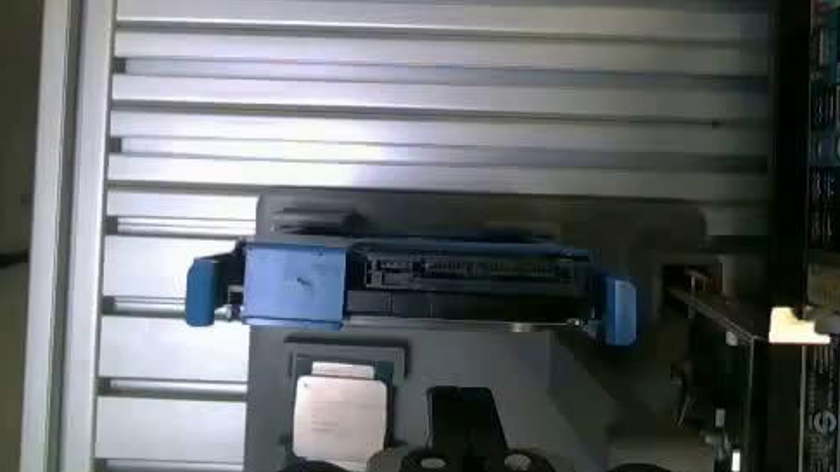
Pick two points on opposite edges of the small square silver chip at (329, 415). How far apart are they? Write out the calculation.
True span ~ 4.1 cm
Opposite edges: (295, 413), (386, 419)
Apparent span = sqrt((386 - 295)**2 + (419 - 413)**2) = 91 px
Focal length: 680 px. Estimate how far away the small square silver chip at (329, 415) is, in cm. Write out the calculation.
Distance from the camera = focal length * true span / apparent span = 680 * 4.1 / 91 = 30.6 cm
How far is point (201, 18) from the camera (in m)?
0.338
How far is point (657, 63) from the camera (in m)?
0.329
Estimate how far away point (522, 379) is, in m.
0.317
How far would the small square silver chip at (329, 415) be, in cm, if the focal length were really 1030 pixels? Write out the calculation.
Distance from the camera = focal length * true span / apparent span = 1030 * 4.1 / 91 = 46.4 cm
